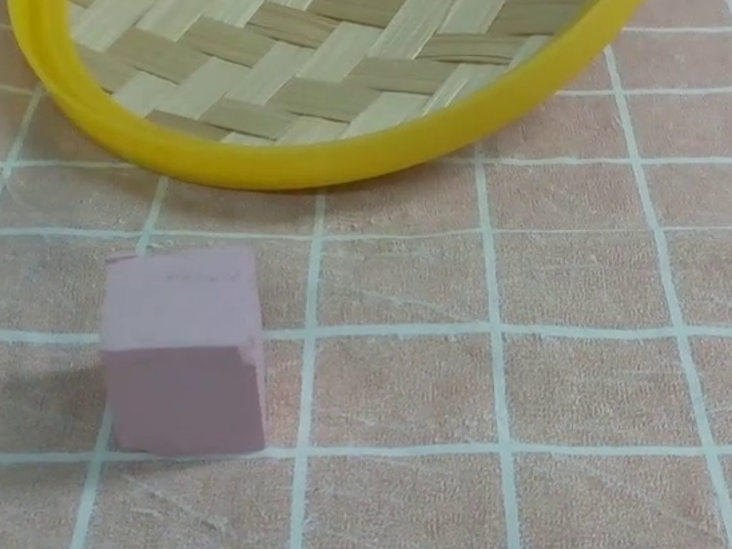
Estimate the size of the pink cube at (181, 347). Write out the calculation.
Actual span ≈ 4.7 cm
Edge pixels: (178, 252), (186, 455)
Span in pixels = sqrt((186 - 178)^2 + (455 - 252)^2) = 203 px
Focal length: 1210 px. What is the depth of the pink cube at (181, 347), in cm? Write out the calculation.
Distance from the camera = focal length * actual span / span in pixels = 1210 * 4.7 / 203 = 28.0 cm
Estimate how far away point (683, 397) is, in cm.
29.8
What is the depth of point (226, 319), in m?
0.268
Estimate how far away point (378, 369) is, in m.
0.306
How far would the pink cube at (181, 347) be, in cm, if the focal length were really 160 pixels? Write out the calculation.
Distance from the camera = focal length * actual span / span in pixels = 160 * 4.7 / 203 = 3.7 cm
